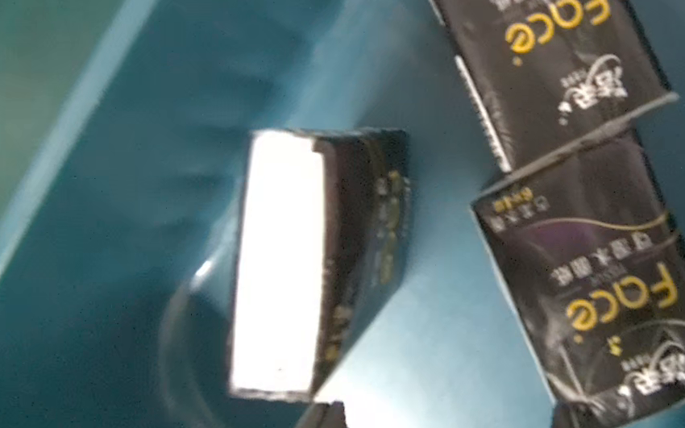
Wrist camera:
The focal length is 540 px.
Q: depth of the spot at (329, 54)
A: 167 mm.
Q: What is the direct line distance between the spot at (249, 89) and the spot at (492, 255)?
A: 77 mm.
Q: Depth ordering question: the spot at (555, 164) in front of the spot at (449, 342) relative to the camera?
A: Yes.
